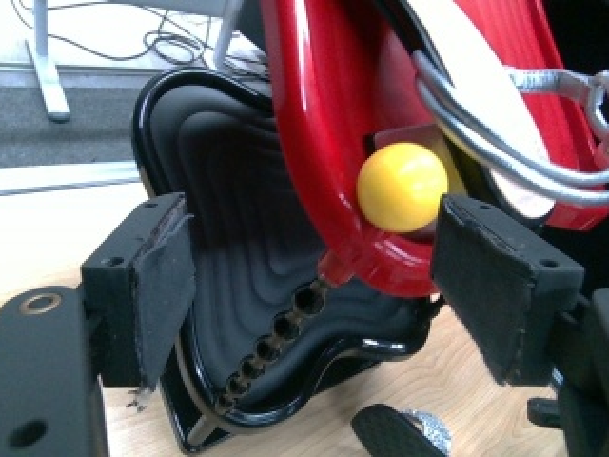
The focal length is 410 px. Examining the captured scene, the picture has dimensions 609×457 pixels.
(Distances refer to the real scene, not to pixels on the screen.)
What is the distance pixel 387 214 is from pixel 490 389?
536 mm

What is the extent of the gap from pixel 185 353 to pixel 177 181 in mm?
134

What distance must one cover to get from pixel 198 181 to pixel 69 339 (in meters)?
0.29

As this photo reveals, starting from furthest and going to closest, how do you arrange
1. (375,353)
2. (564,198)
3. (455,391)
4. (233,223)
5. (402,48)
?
(455,391), (375,353), (233,223), (402,48), (564,198)

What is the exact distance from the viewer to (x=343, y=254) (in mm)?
164

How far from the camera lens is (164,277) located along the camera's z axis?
0.278 ft

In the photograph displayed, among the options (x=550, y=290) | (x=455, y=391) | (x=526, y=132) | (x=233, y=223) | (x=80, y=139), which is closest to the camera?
(x=550, y=290)

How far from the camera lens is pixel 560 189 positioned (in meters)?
0.12

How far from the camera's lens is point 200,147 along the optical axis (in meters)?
0.35

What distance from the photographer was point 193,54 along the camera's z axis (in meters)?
2.02

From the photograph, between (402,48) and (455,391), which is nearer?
(402,48)

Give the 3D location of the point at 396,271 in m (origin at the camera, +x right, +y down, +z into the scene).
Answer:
(0.036, 0.017, 0.165)

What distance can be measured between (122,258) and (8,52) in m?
1.88

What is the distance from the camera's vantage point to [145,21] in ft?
6.65

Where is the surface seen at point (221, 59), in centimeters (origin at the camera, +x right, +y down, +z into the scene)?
(-41.2, -83.5, 201.8)

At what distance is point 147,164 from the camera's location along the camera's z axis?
0.32 m

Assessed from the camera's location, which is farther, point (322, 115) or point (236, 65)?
point (236, 65)

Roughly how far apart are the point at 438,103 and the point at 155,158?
24.7 centimetres

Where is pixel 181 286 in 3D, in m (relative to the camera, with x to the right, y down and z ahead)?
(-0.029, 0.014, 0.096)

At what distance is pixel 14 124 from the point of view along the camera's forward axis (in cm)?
128.8

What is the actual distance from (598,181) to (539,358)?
77mm

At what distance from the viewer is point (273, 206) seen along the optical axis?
38.1cm

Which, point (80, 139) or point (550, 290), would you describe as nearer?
point (550, 290)
